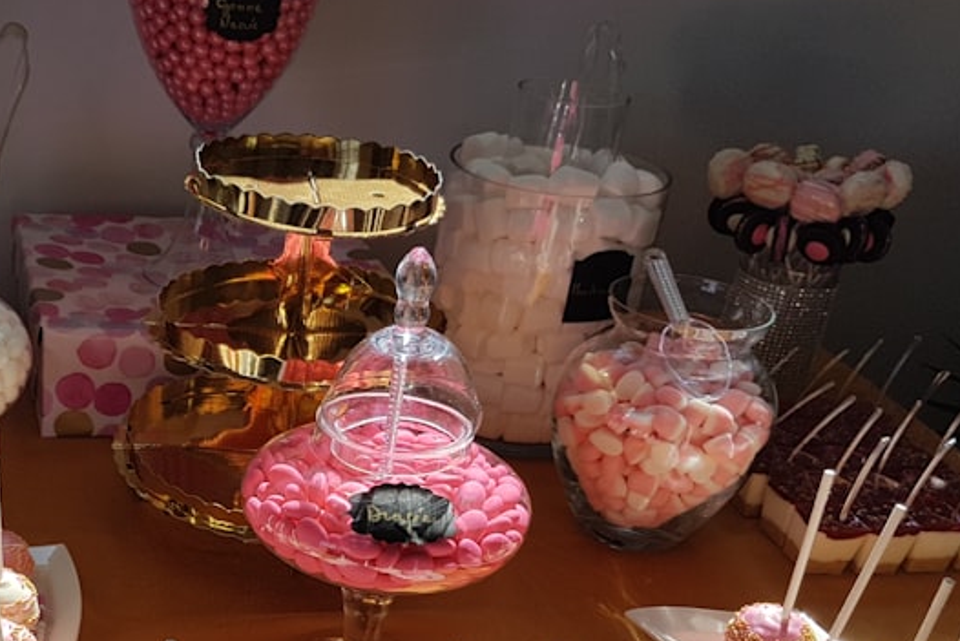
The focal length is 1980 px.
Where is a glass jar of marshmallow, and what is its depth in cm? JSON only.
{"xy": [537, 265], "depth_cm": 143.3}
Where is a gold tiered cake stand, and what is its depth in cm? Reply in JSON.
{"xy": [265, 311], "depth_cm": 138.4}
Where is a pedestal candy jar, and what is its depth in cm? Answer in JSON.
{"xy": [386, 493], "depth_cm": 116.0}
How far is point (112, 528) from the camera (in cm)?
140.0
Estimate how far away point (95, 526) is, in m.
1.40
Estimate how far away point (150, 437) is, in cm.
142.5
